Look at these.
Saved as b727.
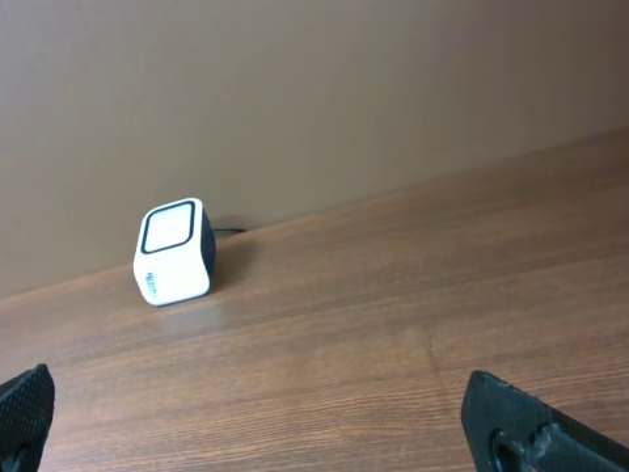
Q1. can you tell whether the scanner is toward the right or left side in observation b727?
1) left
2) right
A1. 1)

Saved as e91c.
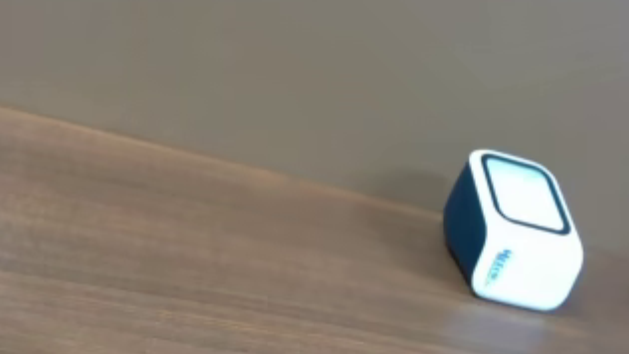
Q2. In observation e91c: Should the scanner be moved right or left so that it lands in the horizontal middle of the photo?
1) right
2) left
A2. 2)

